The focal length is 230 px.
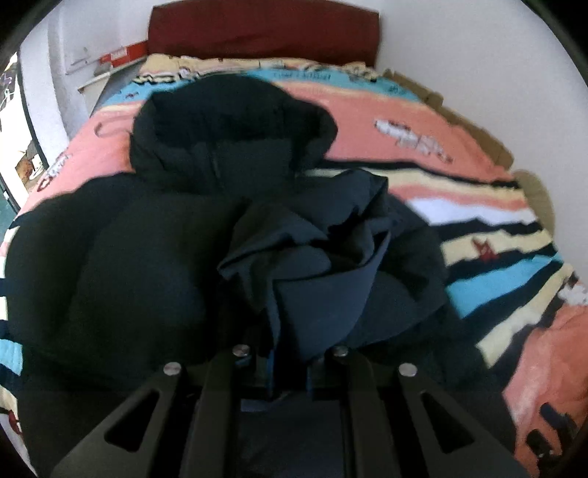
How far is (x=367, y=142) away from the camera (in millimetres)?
463

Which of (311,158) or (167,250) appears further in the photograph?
(311,158)

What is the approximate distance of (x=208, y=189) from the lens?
260 mm

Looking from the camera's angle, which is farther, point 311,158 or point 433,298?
point 311,158

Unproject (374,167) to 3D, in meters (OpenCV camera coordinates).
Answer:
(0.158, -0.154, 0.394)

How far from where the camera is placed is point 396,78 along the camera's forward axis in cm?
96.6

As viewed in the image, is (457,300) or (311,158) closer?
(457,300)

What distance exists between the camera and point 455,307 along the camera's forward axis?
0.658ft

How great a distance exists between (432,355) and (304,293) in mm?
159

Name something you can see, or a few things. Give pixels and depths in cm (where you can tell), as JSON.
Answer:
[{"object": "red box", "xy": [121, 57]}, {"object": "large dark navy hooded jacket", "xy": [147, 239], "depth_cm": 13.3}]

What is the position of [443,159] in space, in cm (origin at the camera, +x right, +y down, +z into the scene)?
(42.2, -24.5, 48.9)

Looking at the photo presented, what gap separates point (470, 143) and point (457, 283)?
70.2 centimetres

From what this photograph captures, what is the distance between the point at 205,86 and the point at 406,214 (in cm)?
37.5

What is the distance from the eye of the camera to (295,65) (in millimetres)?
943

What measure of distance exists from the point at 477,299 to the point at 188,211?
330 mm

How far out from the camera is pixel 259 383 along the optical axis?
68mm

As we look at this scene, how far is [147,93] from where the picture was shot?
63.4 centimetres

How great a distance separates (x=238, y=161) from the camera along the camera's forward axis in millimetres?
273
